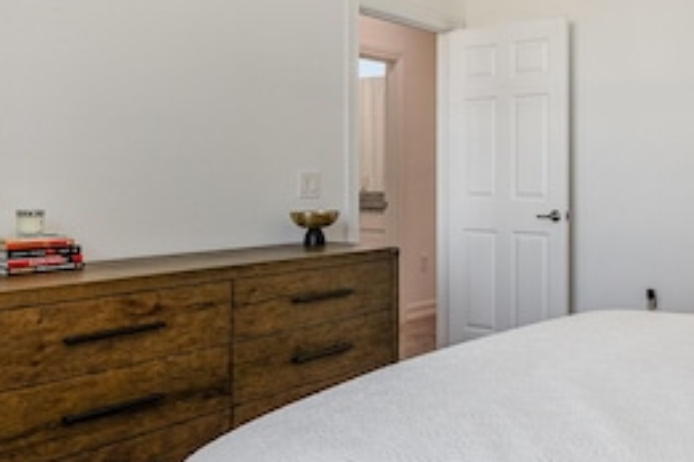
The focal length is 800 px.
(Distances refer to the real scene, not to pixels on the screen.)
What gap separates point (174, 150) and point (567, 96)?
80.3 inches

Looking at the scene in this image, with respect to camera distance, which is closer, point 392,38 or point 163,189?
point 163,189

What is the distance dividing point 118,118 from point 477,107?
2.10m

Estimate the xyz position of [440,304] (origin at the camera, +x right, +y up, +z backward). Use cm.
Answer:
(57, -42, -471)

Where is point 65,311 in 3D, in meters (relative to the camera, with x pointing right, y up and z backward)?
(-0.75, -0.21, -2.40)

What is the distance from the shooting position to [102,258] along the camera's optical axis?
3.06 meters

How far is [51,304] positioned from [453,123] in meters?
2.76

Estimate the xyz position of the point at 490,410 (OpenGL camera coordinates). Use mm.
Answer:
(251, -303, -1367)

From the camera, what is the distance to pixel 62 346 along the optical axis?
7.85 feet

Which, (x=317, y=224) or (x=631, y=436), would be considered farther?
(x=317, y=224)

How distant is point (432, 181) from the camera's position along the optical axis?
592 cm

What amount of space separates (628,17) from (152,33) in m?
2.35

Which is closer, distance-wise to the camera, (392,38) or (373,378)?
(373,378)

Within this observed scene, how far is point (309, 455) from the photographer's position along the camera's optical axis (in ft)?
4.17

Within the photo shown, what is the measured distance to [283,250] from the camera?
3346 millimetres

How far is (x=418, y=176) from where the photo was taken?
19.2ft

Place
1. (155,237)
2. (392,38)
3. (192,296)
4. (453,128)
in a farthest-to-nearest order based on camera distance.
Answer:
1. (392,38)
2. (453,128)
3. (155,237)
4. (192,296)

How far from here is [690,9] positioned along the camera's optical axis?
147 inches

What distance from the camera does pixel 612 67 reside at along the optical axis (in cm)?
402

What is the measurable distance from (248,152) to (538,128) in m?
1.60

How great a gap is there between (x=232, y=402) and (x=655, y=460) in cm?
191

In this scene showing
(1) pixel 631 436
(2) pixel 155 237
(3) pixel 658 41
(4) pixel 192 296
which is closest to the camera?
(1) pixel 631 436

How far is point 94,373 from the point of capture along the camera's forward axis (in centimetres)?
247
